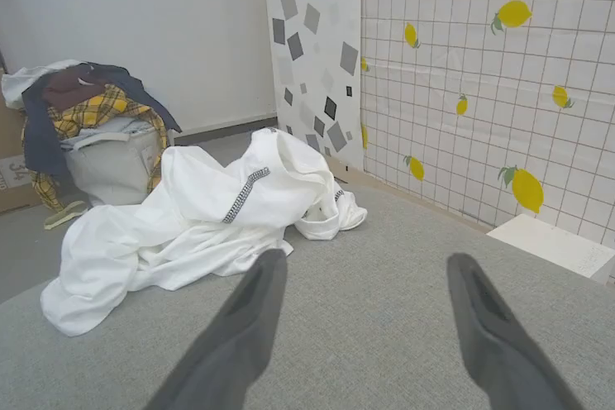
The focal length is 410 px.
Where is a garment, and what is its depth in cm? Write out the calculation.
Pixel: (196, 227)
Endpoints: (61, 265), (326, 163)
Size in the image = √((326 − 61)² + (265 − 163)²) = 284 px
Physical size ≈ 27.1 cm
Distance = focal length × physical size ÷ size in the image = 410 × 27.1 ÷ 284 = 39.1 cm
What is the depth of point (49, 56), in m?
1.436
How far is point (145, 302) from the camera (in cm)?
36.7
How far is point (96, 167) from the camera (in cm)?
127.4
